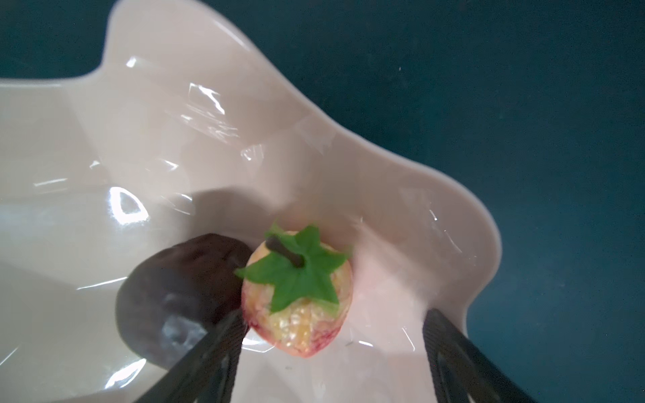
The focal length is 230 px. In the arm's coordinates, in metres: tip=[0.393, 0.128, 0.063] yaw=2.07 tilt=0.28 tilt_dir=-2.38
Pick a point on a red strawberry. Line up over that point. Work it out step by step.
Red strawberry: at (296, 306)
Where the gripper would land: (324, 327)
Gap right in the picture ≈ -0.010 m
Gap up in the picture ≈ 0.016 m
Picture right, in the arm's axes = (cos(yaw), sin(yaw)) = (cos(2.07), sin(2.07)) = (-0.479, 0.878)
Picture up, in the arm's axes = (-sin(yaw), cos(yaw)) = (-0.878, -0.479)
Move = gap right · picture right + gap up · picture up = -0.010 · (-0.479, 0.878) + 0.016 · (-0.878, -0.479) = (-0.009, -0.016) m
Goal = tip + move = (0.393, 0.128) + (-0.009, -0.016) = (0.384, 0.112) m
Distance to move = √((-0.009)² + (-0.016)²) = 0.018 m
Lined up before the move (within 0.02 m)? 0.018 < 0.02, so yes
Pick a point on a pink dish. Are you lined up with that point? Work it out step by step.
Pink dish: at (140, 140)
Where the gripper would land: (324, 327)
Gap right in the picture ≈ -0.082 m
Gap up in the picture ≈ 0.072 m
Picture right, in the arm's axes = (cos(yaw), sin(yaw)) = (cos(2.07), sin(2.07)) = (-0.479, 0.878)
Picture up, in the arm's axes = (-sin(yaw), cos(yaw)) = (-0.878, -0.479)
Move = gap right · picture right + gap up · picture up = -0.082 · (-0.479, 0.878) + 0.072 · (-0.878, -0.479) = (-0.024, -0.106) m
Goal = tip + move = (0.393, 0.128) + (-0.024, -0.106) = (0.369, 0.022) m
Distance to move = √((-0.024)² + (-0.106)²) = 0.109 m
Lined up (within 0.02 m)? 0.109 ≥ 0.02, so no
